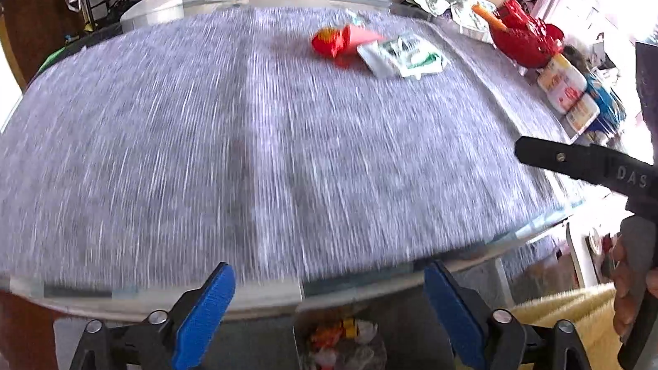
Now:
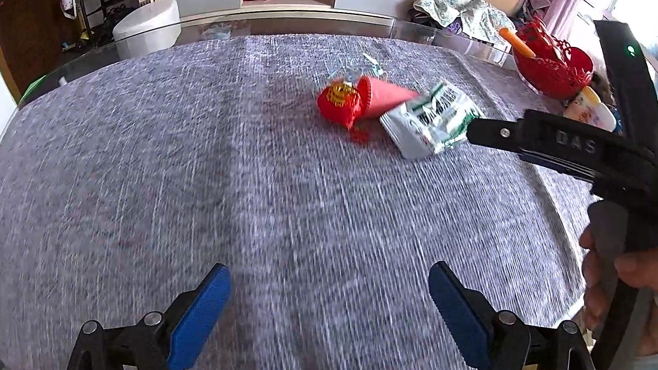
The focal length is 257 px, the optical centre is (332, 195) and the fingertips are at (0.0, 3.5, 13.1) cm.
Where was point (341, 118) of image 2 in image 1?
[329, 50]
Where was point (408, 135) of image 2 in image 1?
[378, 61]
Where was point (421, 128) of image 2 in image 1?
[390, 58]
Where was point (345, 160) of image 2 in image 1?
[331, 76]
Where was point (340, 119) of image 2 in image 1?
[328, 52]
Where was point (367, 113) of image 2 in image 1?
[348, 48]
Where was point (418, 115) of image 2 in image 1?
[387, 50]
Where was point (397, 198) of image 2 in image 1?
[371, 99]
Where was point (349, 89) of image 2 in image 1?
[334, 31]
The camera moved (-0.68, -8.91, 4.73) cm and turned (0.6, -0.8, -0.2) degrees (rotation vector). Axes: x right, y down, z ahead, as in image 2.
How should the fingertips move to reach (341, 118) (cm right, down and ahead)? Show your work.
In image 1: (329, 50)
Lens distortion: too large to triangulate
Depth: about 18.6 cm
Right of the camera: about 0.7 cm
Down from the camera: about -5.8 cm
From the fingertips = (right, down, depth) - fingertips = (0.7, -5.8, 18.6) - (0.0, 3.5, 13.1) = (0.7, -9.3, 5.5) cm
Would the fingertips close on that exact spot? no
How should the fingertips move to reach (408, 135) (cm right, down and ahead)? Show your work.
In image 1: (378, 61)
Lens distortion: too large to triangulate
Depth: about 18.7 cm
Right of the camera: about 5.8 cm
Down from the camera: about -4.6 cm
From the fingertips = (right, down, depth) - fingertips = (5.8, -4.6, 18.7) - (0.0, 3.5, 13.1) = (5.8, -8.1, 5.6) cm
Would the fingertips close on that exact spot? no
